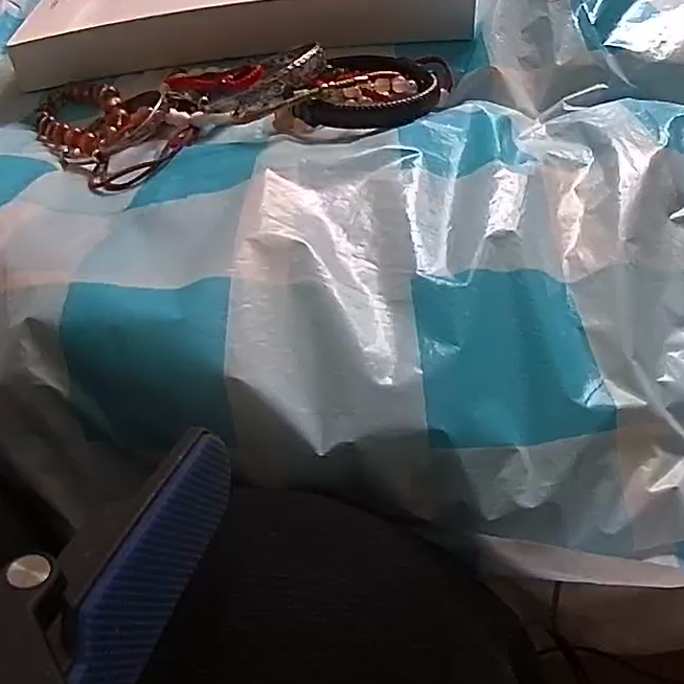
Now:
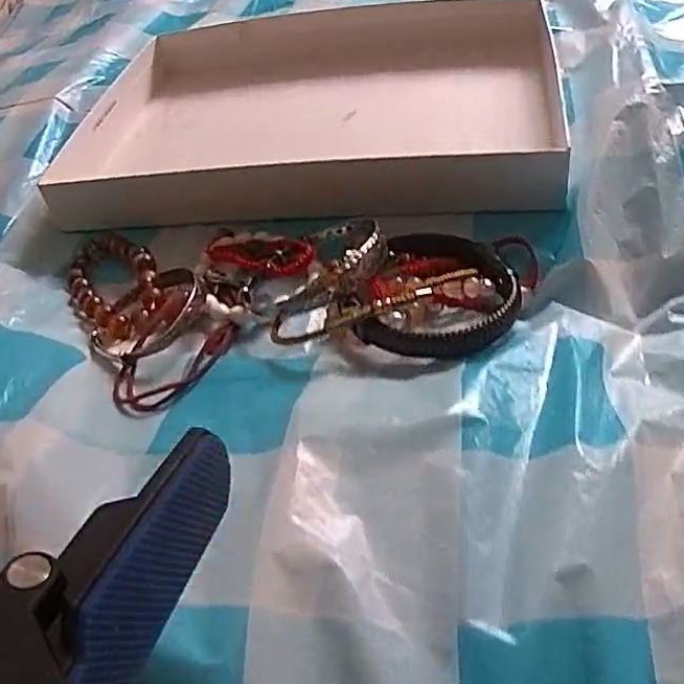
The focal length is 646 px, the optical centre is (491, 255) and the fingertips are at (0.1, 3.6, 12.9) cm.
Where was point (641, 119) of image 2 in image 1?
out of view
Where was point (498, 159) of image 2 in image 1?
out of view
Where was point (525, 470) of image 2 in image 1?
[455, 183]
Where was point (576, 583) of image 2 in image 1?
[505, 243]
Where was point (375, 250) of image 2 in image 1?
[315, 60]
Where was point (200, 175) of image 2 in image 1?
[156, 20]
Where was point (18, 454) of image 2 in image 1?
[5, 222]
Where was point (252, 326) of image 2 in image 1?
[211, 128]
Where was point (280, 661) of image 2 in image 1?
[258, 320]
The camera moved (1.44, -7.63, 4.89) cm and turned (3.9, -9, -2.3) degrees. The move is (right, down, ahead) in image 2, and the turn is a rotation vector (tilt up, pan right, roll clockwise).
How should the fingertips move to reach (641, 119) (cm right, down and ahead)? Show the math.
In image 1: out of view, so can't triangulate
Depth by eye ≈ 31.5 cm
Right of the camera ≈ 7.6 cm
Down from the camera ≈ -6.9 cm
Offset = (right, down, depth) - fingertips = (7.6, -6.9, 31.5) - (0.1, 3.6, 12.9) = (7.5, -10.5, 18.6) cm
Would the fingertips close on that exact spot? no
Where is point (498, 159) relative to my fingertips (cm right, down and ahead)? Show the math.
In image 1: out of view, so can't triangulate
Depth by eye ≈ 28.8 cm
Right of the camera = (x - centre x) * depth / focal length = (498 - 491) * 28.8 / 646 = 0.3 cm
Down from the camera = (y - centre y) * depth / focal length = (159 - 255) * 28.8 / 646 = -4.3 cm
Offset = (right, down, depth) - fingertips = (0.3, -4.3, 28.8) - (0.1, 3.6, 12.9) = (0.2, -7.9, 15.9) cm
Would the fingertips close on that exact spot? no
